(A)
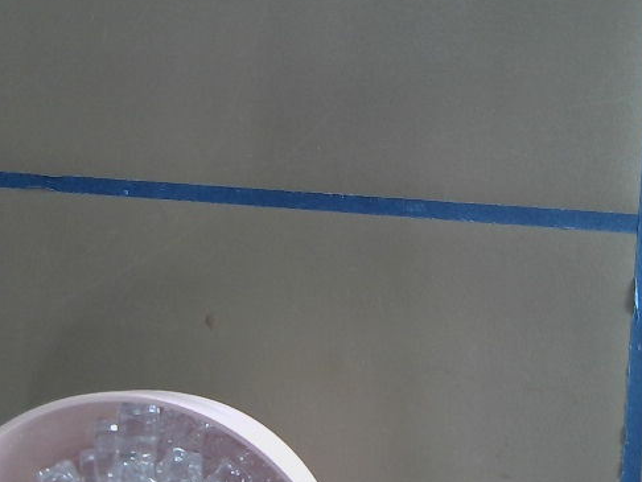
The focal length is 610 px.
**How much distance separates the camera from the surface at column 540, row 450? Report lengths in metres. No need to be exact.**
0.32 m.

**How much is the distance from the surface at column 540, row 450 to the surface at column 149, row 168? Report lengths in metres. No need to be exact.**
0.27 m.

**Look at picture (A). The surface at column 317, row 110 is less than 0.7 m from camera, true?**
Yes.

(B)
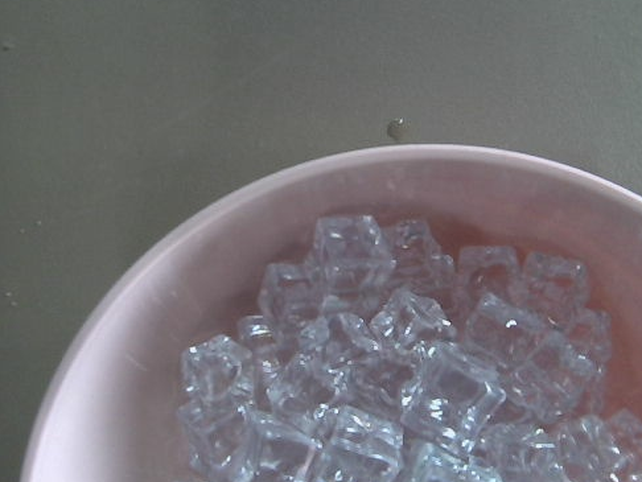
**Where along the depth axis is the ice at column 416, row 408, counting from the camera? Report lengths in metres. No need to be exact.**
0.20 m.

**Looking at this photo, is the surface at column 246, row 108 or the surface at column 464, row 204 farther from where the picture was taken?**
The surface at column 246, row 108.

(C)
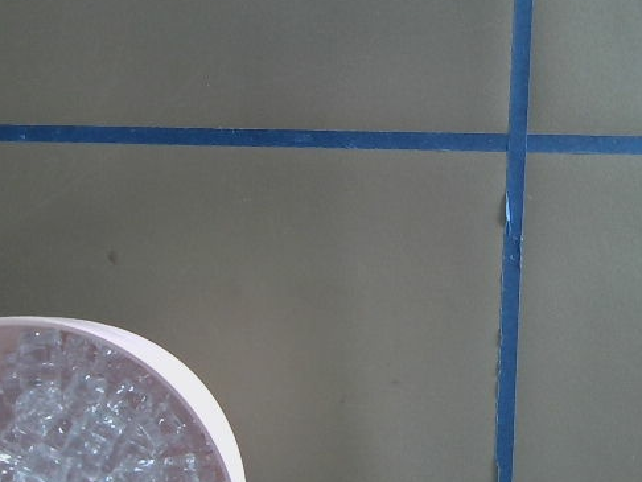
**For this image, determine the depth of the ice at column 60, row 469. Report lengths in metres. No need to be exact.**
0.33 m.

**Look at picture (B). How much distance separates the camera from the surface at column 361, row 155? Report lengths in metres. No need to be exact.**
0.14 m.

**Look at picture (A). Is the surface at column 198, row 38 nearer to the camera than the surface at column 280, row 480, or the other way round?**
The surface at column 280, row 480.

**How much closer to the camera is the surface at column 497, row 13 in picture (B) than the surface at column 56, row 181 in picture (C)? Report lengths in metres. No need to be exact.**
0.13 m.

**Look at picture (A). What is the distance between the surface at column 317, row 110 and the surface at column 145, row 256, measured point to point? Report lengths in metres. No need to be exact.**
0.13 m.

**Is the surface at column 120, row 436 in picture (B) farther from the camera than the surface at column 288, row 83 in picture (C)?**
No.

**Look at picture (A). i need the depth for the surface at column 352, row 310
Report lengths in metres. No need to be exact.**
0.34 m.

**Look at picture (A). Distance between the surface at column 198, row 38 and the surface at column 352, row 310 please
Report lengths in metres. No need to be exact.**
0.18 m.

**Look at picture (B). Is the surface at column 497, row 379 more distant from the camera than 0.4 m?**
No.

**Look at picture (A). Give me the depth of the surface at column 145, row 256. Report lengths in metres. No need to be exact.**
0.36 m.

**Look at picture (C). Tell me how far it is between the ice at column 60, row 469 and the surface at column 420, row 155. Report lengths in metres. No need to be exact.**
0.26 m.

